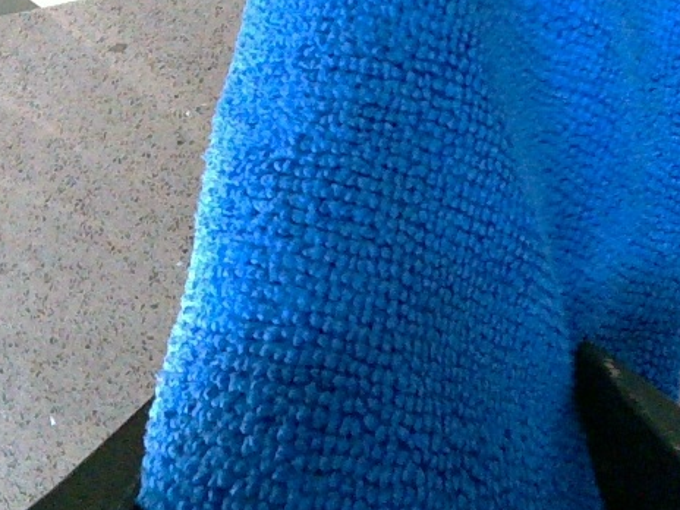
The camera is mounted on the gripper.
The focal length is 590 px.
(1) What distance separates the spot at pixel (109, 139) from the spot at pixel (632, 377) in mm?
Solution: Approx. 299 millimeters
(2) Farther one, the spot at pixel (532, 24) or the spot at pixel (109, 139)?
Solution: The spot at pixel (109, 139)
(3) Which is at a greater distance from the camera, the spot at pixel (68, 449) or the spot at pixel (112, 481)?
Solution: The spot at pixel (68, 449)
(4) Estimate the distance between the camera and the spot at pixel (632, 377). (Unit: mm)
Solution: Approx. 87 millimeters
